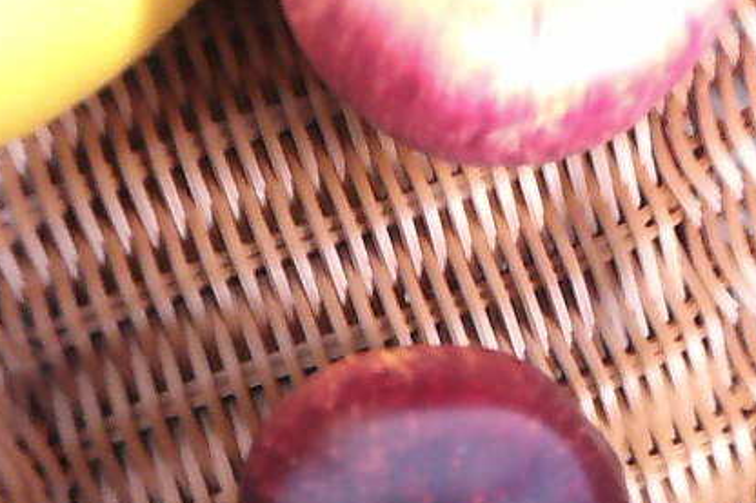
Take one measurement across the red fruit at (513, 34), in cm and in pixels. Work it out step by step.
True size ≈ 5.7 cm
Edge pixels: (295, 34), (713, 34)
Apparent size = 713 − 295 = 418 px
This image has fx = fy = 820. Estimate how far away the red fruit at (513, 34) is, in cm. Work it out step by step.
Depth = focal length × true size / apparent size = 820 × 5.7 / 418 = 11.2 cm
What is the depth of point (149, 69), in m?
0.16
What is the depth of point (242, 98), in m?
0.16
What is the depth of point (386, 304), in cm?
16.5
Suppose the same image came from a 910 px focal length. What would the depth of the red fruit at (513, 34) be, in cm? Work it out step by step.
Depth = focal length × true size / apparent size = 910 × 5.7 / 418 = 12.4 cm
